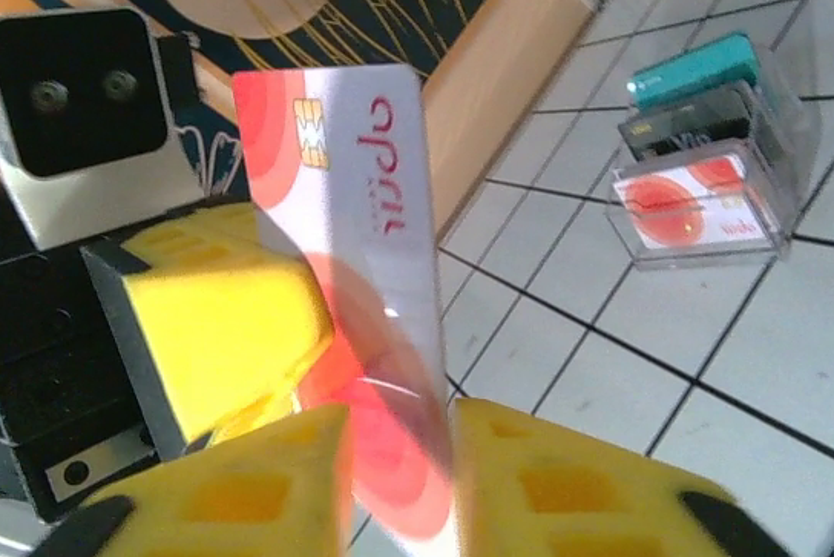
Prompt: how much distance between gripper fingers and the card at (359,220)
Response: Close to 33 mm.

